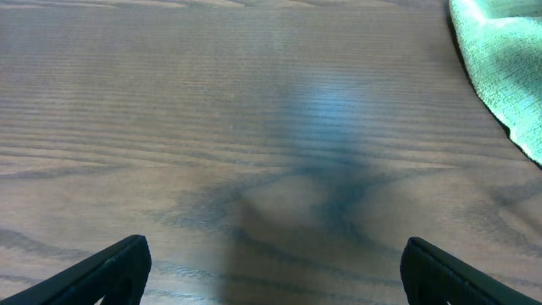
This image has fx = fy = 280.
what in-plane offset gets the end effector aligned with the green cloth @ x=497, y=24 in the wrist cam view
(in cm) right by 20.6, up by 6.8
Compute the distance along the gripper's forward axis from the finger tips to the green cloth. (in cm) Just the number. 20.5
